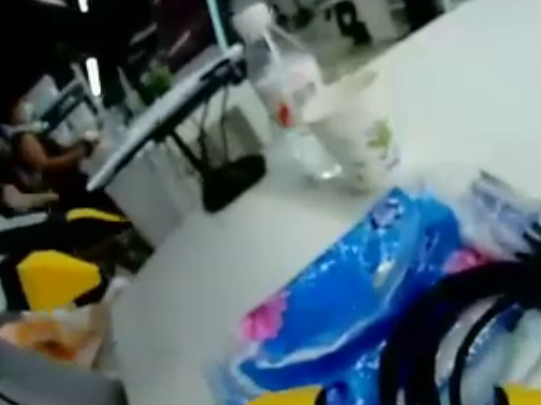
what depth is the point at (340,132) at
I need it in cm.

around 25 centimetres

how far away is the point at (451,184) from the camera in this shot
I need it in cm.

around 23 centimetres

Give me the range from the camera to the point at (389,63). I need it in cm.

around 55 centimetres

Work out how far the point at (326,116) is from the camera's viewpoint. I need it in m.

around 0.24 metres

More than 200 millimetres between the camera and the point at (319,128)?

yes

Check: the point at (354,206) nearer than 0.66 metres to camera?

yes

